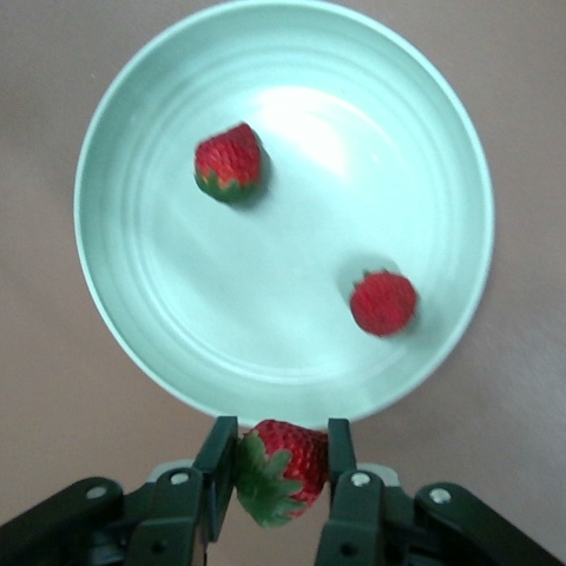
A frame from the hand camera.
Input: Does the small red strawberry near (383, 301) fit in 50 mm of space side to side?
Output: Yes
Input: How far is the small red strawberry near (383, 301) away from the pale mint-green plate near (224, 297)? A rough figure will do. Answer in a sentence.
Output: It's about 88 mm.
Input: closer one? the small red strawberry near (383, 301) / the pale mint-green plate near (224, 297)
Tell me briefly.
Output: Going with the small red strawberry.
